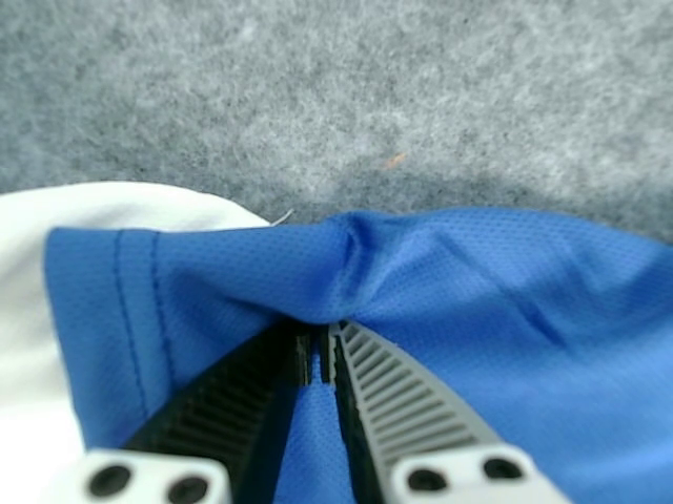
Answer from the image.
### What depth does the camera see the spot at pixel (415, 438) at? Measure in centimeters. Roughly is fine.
8 cm

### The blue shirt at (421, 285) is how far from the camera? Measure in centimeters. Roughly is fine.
12 cm

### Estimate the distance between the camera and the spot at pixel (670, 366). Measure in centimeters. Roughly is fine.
12 cm

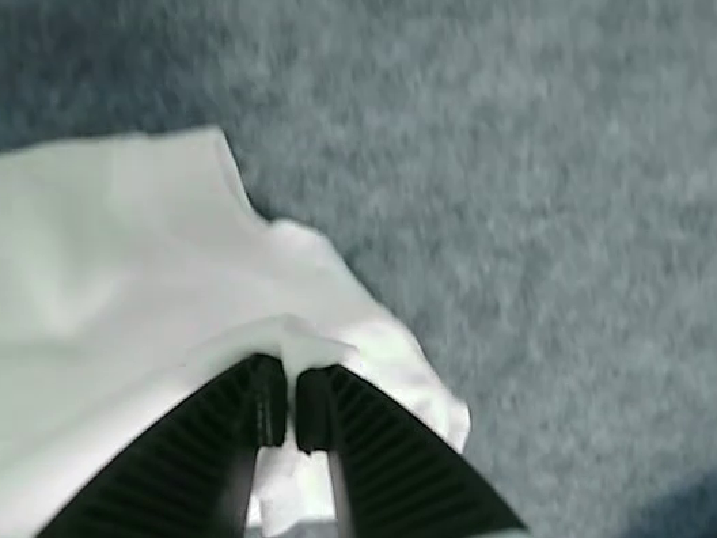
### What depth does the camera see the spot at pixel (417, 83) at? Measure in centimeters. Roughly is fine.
14 cm

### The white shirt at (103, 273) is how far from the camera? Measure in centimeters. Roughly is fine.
15 cm

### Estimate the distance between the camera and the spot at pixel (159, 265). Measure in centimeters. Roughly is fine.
15 cm

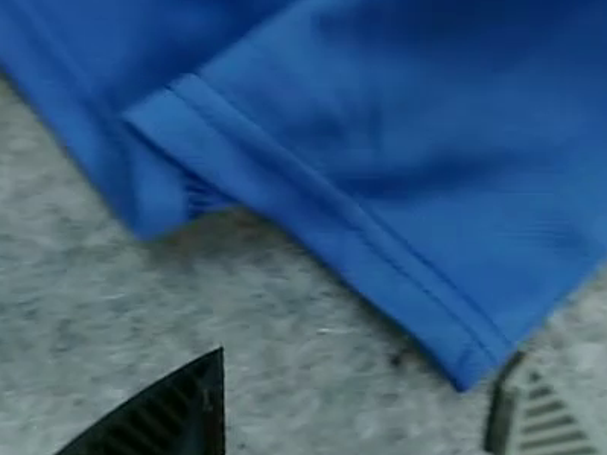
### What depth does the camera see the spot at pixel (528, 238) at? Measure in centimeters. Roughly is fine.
17 cm

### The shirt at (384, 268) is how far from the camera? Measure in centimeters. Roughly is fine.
17 cm

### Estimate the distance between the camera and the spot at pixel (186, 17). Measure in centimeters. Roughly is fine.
16 cm

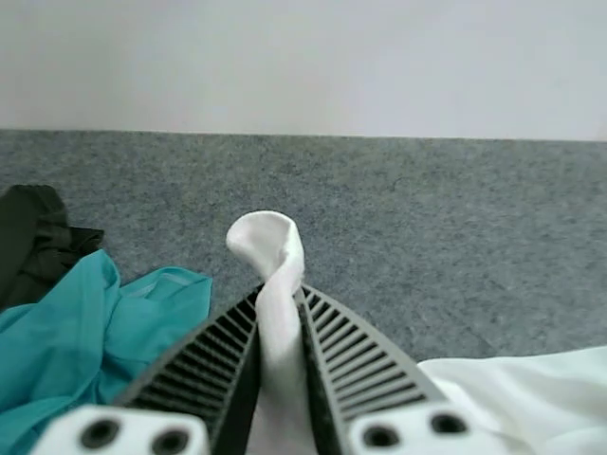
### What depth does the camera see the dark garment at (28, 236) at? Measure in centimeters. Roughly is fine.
38 cm

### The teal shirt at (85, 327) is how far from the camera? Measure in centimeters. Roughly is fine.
35 cm

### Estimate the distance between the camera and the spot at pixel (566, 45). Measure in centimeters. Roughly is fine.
48 cm

